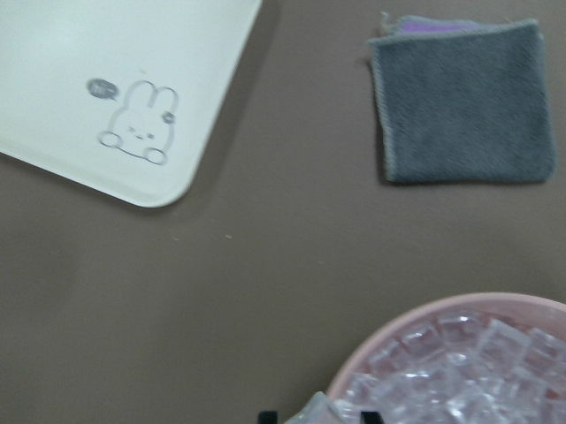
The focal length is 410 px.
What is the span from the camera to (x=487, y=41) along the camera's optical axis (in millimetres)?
317

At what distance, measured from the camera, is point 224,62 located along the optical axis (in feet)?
1.11

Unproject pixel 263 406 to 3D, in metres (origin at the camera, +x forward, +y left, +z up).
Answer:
(0.302, 0.015, -0.145)

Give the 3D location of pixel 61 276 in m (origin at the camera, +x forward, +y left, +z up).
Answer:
(0.326, 0.177, -0.052)

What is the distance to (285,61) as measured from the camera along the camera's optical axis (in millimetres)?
336

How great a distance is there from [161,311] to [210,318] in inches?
1.55

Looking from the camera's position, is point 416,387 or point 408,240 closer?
point 416,387

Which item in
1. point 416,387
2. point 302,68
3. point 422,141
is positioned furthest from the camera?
point 302,68

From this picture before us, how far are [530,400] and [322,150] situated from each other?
0.21 meters

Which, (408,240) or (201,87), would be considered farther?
(201,87)

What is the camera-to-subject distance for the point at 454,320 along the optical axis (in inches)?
9.75

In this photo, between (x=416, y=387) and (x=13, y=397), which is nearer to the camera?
(x=416, y=387)

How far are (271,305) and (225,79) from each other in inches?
7.32

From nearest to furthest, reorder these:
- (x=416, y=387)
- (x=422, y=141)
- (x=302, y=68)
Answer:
(x=416, y=387) → (x=422, y=141) → (x=302, y=68)

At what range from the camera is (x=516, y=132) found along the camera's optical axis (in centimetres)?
30.5

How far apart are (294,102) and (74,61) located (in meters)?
0.19

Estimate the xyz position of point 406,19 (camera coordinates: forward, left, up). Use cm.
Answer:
(32.5, -9.7, 15.2)

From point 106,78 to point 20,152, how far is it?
94 mm

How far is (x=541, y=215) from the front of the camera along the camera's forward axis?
0.31 metres

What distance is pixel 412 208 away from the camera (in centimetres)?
31.3

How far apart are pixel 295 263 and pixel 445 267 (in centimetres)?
11.2

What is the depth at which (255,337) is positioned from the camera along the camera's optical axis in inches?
12.15

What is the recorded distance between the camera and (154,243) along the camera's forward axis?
32.4 cm
